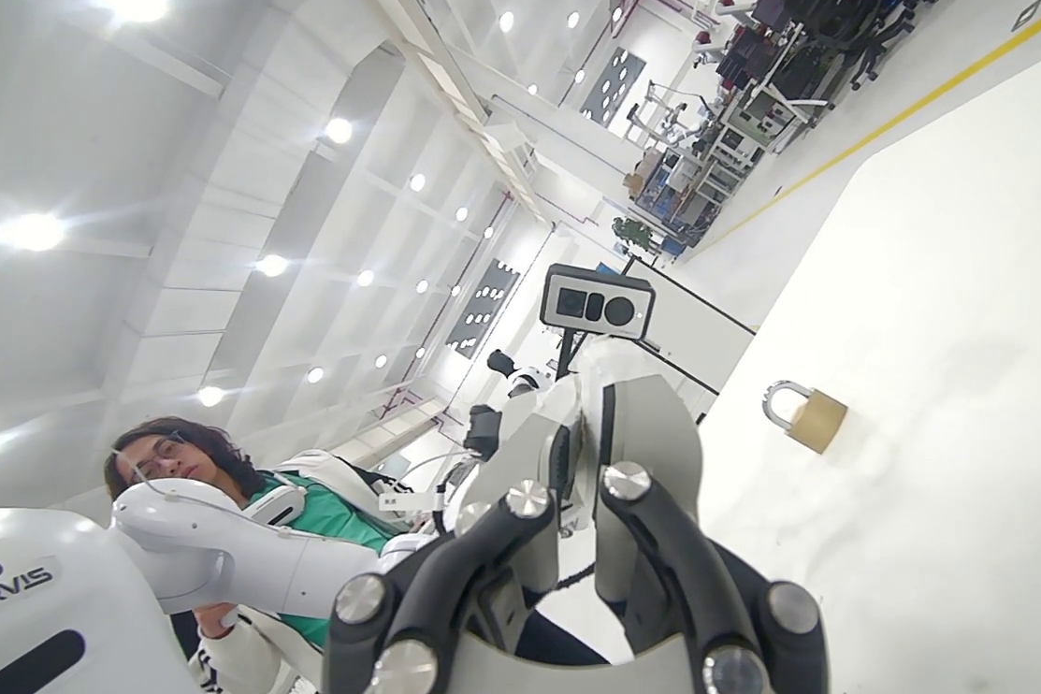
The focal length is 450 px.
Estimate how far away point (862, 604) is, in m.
0.24
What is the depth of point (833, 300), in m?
0.48
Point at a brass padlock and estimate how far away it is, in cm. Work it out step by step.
Position in the image: (816, 414)
Edge pixels: (788, 435), (814, 389)
Size in the image = √((814 − 788)² + (435 − 389)²) = 53 px
Physical size ≈ 4.2 cm
Depth = focal length × physical size ÷ size in the image = 450 × 4.2 ÷ 53 = 35.7 cm
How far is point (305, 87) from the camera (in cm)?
297.1
